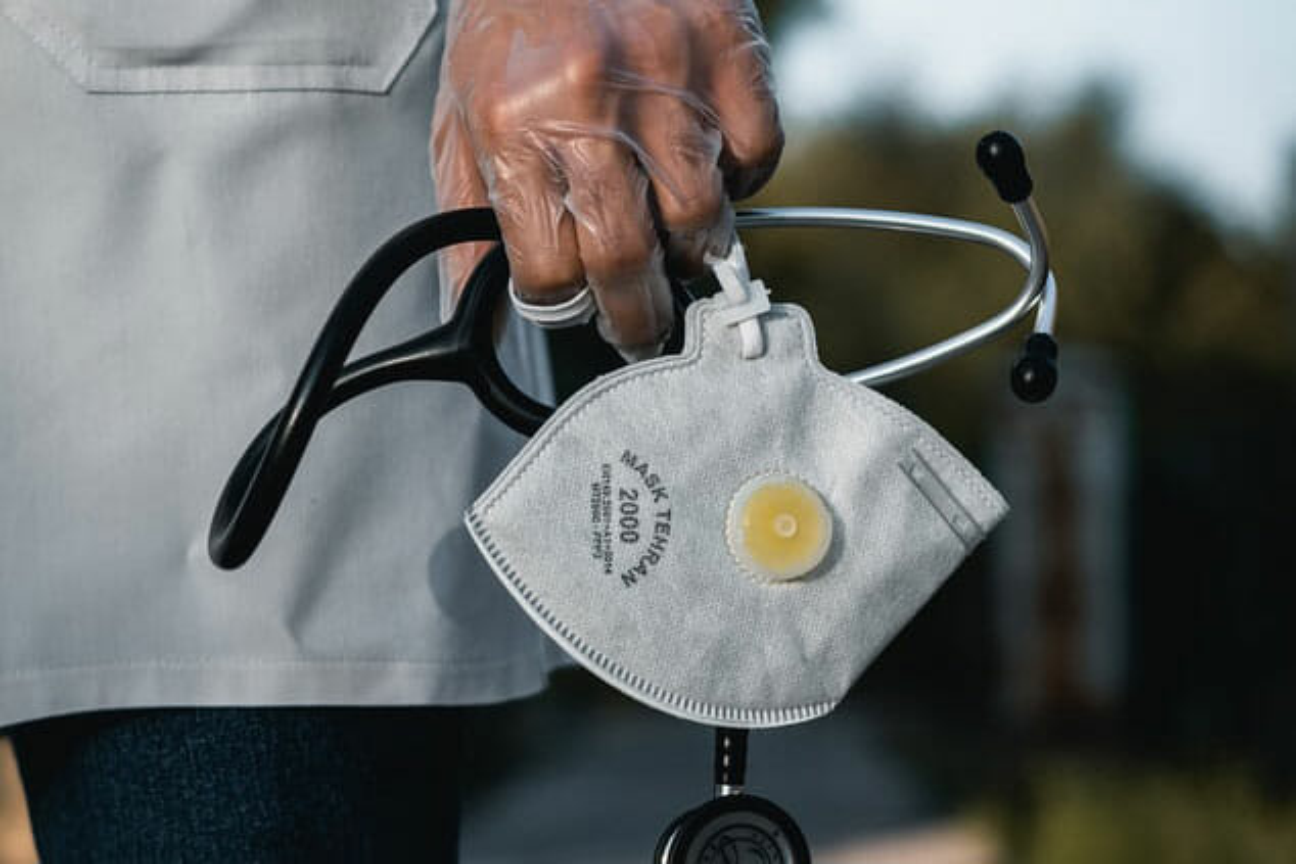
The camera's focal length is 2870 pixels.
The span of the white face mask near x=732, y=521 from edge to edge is 15.0 cm.
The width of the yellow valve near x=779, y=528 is 3.1 cm.
